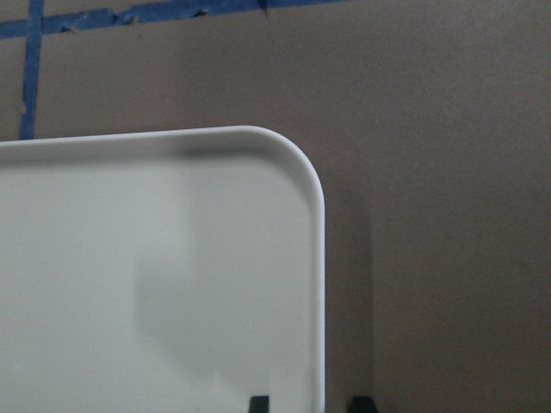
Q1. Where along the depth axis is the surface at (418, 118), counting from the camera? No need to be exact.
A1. 158 millimeters.

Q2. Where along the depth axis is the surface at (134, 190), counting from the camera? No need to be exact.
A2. 186 millimeters.

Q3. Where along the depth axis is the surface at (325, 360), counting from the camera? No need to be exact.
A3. 159 millimeters.

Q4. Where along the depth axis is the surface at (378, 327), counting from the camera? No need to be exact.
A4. 155 millimeters.

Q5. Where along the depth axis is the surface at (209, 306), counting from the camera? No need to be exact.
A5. 170 millimeters.

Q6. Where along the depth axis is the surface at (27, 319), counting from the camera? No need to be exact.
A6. 192 millimeters.

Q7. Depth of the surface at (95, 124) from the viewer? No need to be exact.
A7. 199 millimeters.

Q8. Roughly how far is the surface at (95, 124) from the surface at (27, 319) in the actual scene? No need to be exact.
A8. 101 millimeters.

